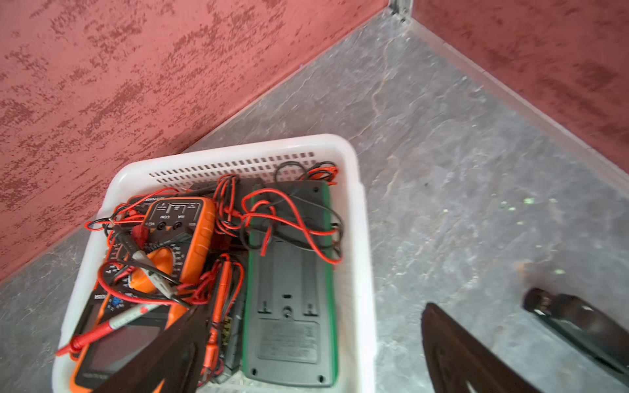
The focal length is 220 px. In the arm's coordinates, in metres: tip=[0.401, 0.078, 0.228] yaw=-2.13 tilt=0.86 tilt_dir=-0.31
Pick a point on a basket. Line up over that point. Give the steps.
Basket: at (252, 160)
Spot straight below the gripper: (348, 298)
Error right in the image ≈ -0.113 m
Error up in the image ≈ 0.150 m
Image right, in the arm's axes = (cos(yaw), sin(yaw)) = (cos(-2.13), sin(-2.13)) = (-0.531, -0.848)
Image up, in the arm's axes = (-sin(yaw), cos(yaw)) = (0.848, -0.531)
Move = error right × image right + error up × image up = -0.113 × (-0.531, -0.848) + 0.150 × (0.848, -0.531) = (0.187, 0.016) m
Goal = tip + move = (0.401, 0.078) + (0.187, 0.016) = (0.588, 0.094) m
Distance to move = √(0.187² + 0.016²) = 0.188 m
Lined up to begin with (within 0.02 m)? 0.188 ≥ 0.02, so no
